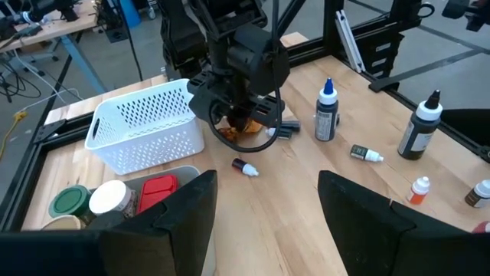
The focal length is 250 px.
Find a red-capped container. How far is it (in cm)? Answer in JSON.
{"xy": [161, 186], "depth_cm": 32.1}
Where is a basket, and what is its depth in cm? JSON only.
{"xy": [135, 140], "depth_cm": 40.3}
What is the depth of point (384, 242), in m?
0.063
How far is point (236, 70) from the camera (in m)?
0.338
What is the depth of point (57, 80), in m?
2.717
